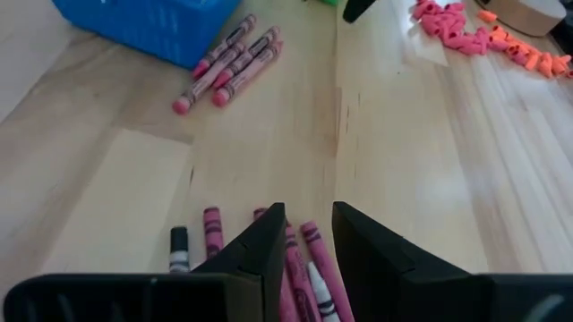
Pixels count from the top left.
how should the end effector move to reach the maroon crayon located at [211, 214], relative to itself
[inches] Just the number. Use signs: + is right and up and forward.
=> -1.9, -0.8, 1.3
Camera view: the blue basket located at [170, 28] left or right of the gripper?
=> left
Tell me whether the pink crayon located at [226, 93] is above or below the gripper axis in the wrist view, and how far. [inches] Just the number. Use signs: + is up.
=> 1.2
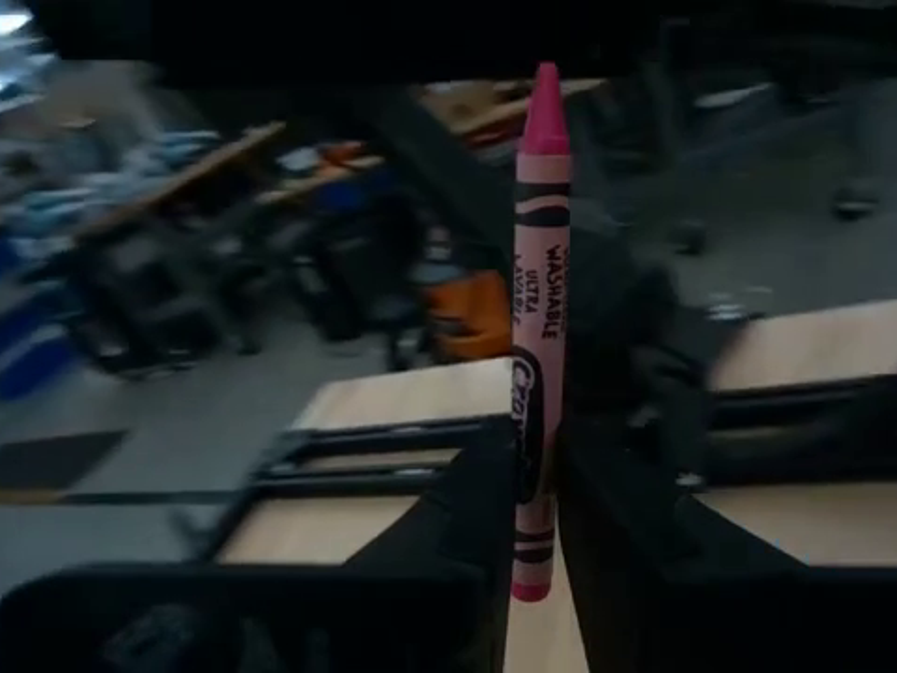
Tell me whether the pink crayon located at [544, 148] is above or below the gripper axis in the wrist view, and how far. [inches] Just the number. Use signs: + is up.
=> 2.0
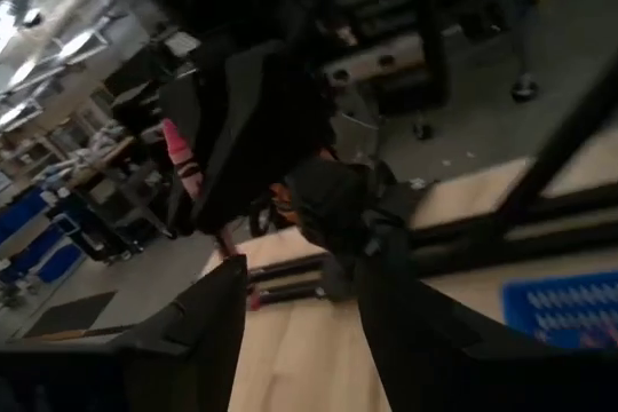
Tell me whether the blue tray located at [557, 308] is above or below the gripper axis in the wrist view, and how far. [inches] Just the number. Count up as positive.
=> -4.9
